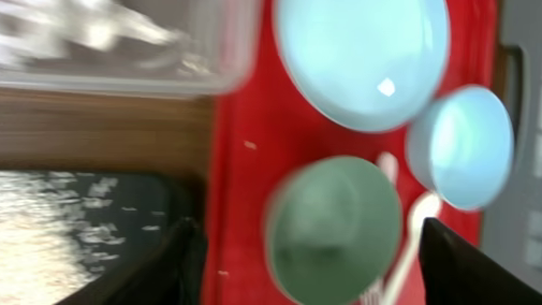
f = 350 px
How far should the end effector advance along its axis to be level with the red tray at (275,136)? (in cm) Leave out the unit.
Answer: 18.2
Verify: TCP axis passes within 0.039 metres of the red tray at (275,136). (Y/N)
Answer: N
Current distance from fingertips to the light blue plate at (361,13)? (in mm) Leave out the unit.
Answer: 264
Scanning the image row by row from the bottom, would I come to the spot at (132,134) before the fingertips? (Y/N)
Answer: N
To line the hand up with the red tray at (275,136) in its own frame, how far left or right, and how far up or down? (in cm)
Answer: left 3.1, then down 7.4
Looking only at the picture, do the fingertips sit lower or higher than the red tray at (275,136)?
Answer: lower
